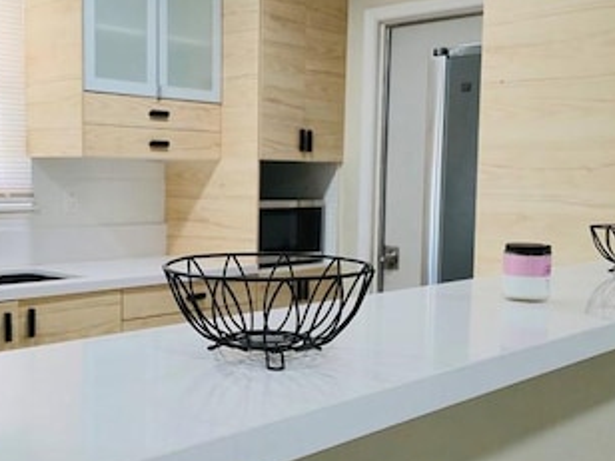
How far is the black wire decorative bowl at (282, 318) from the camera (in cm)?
107.7
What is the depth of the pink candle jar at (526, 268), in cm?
153.7
